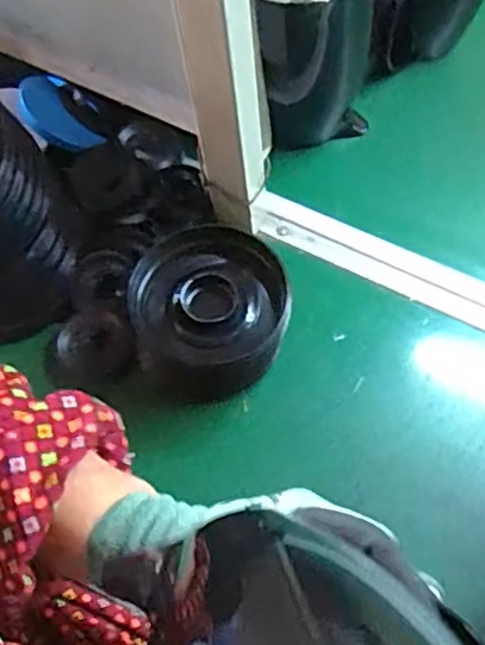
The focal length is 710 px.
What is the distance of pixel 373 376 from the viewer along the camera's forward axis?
0.596m

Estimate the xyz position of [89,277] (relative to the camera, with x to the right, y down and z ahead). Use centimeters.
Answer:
(-12.5, -3.6, 61.4)

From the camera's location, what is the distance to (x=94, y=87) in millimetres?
676

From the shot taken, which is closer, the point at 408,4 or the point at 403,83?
the point at 408,4

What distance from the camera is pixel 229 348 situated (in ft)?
1.800

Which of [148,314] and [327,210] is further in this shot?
[327,210]

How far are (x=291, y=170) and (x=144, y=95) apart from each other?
151 millimetres

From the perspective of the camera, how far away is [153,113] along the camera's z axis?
2.208 ft

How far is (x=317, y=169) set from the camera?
699mm

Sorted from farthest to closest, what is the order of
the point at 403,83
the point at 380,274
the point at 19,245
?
1. the point at 403,83
2. the point at 380,274
3. the point at 19,245

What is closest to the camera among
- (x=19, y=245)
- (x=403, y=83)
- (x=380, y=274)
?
(x=19, y=245)

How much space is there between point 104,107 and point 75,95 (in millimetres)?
27

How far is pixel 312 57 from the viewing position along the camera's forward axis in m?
0.617

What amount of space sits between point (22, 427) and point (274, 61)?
41.8 cm

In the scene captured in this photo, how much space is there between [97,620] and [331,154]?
1.575 ft

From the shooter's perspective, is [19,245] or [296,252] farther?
[296,252]

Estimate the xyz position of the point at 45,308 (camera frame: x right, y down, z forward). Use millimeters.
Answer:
(-164, -10, 621)

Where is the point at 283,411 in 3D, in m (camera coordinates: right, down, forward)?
(0.036, 0.076, 0.591)

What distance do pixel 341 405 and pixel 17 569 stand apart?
312mm

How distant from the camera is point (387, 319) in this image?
0.612 metres

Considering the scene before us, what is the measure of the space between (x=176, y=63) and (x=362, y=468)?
0.376 meters

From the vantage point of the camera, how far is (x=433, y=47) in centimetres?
73.1

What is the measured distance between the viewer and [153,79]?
2.127 ft
